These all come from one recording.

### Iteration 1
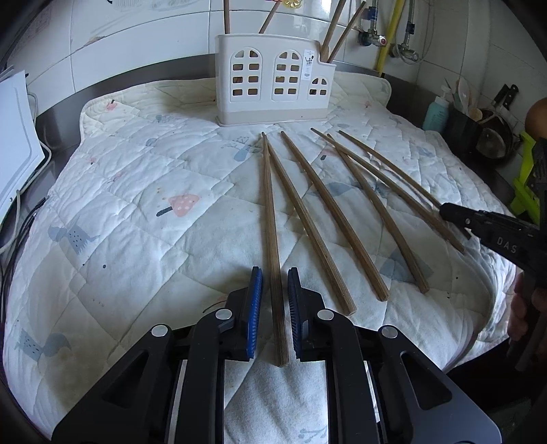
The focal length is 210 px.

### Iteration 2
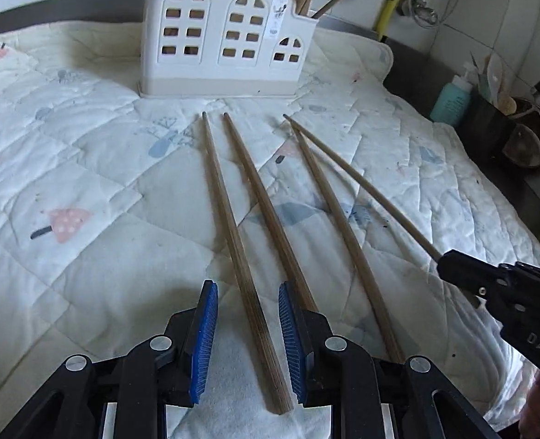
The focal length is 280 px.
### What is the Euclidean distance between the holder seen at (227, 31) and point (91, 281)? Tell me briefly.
roughly 250 mm

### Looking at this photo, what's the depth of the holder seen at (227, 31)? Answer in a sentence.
The holder seen at (227, 31) sits about 232 mm away.

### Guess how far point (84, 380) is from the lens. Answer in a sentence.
The depth is 57 mm.

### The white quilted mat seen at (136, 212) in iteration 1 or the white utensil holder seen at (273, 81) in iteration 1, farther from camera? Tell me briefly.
Farther: the white utensil holder

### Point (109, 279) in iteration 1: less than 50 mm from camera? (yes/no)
no

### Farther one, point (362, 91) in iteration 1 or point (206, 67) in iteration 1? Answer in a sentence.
That's point (362, 91) in iteration 1.

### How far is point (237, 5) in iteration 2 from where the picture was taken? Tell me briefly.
Approximately 215 mm.

